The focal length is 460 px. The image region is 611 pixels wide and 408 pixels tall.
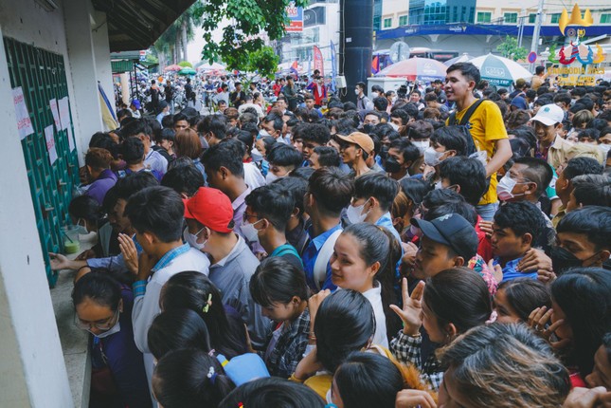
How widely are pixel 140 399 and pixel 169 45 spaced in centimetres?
5922

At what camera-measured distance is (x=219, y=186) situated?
12.9 ft

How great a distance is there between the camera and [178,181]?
12.7ft

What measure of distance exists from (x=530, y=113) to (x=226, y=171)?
309 inches

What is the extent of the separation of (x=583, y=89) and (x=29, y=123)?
1254 centimetres

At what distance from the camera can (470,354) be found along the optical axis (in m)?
1.41

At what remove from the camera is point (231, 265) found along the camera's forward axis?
2801 mm

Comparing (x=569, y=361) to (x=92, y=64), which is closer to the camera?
(x=569, y=361)

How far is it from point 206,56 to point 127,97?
19.9 meters

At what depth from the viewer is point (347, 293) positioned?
80.5 inches

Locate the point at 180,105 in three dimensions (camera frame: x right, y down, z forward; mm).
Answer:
(-6283, -4927, 23281)

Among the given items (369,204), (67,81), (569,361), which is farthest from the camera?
(67,81)

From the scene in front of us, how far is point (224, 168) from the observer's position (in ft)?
12.6

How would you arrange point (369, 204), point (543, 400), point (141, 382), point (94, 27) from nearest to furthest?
point (543, 400) < point (141, 382) < point (369, 204) < point (94, 27)

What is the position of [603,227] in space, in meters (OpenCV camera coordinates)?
(1.65, 0.13, 2.56)

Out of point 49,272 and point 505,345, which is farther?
point 49,272

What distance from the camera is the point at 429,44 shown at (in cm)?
5806

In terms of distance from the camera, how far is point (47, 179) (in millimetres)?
4223

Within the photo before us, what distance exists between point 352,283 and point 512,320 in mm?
804

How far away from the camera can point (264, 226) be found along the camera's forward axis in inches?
121

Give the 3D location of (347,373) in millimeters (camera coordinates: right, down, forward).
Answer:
(149, 603, 1652)

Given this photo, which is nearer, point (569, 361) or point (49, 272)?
point (569, 361)

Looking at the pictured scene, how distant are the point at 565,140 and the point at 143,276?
5.38m
